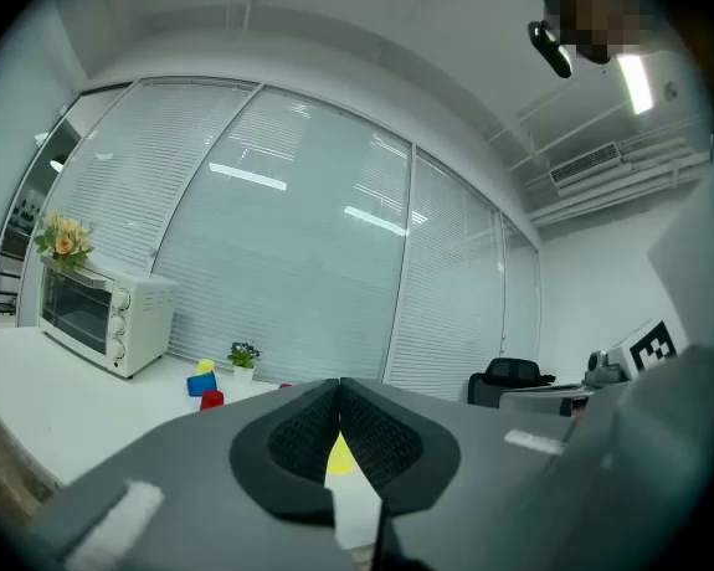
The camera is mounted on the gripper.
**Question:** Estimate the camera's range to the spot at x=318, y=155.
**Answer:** about 84.3 cm

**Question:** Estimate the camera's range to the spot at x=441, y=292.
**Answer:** about 105.2 cm

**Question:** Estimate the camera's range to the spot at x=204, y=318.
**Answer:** about 57.4 cm

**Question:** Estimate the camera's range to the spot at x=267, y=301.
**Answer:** about 68.2 cm

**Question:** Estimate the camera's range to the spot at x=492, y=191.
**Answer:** about 150.7 cm

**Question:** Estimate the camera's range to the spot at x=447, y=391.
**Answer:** about 100.4 cm

